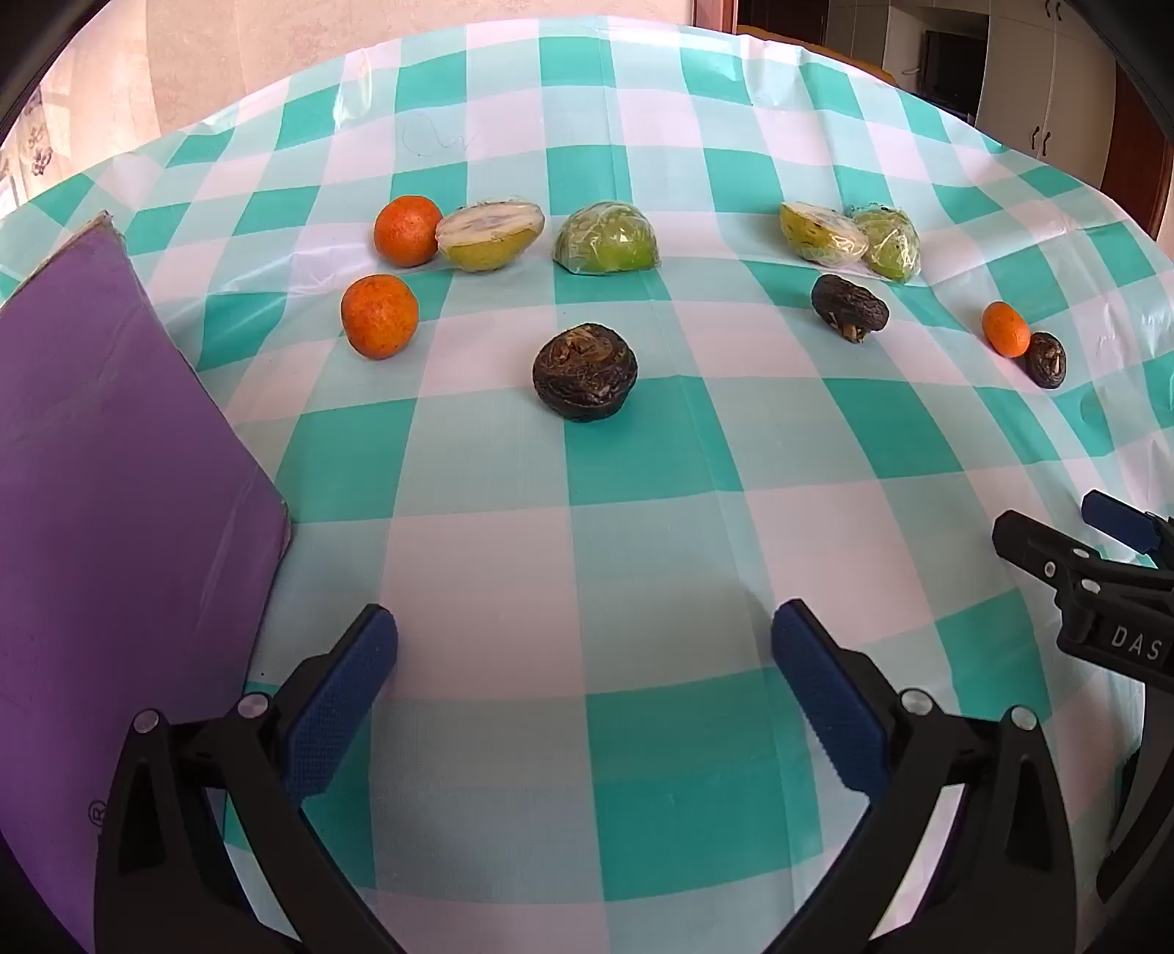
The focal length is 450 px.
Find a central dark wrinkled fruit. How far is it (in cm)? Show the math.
Location: (585, 372)
Edges: (541, 349), (627, 395)
Size in pixels = √((627 − 541)² + (395 − 349)²) = 98 px
True size ≈ 3.5 cm
Depth = focal length × true size / size in pixels = 450 × 3.5 / 98 = 16.1 cm
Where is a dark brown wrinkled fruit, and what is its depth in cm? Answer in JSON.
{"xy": [841, 303], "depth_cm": 18.0}
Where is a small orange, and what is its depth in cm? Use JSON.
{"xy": [381, 312], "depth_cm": 16.2}
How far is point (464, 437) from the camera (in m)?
0.156
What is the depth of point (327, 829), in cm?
7.8
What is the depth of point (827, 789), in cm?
8.5
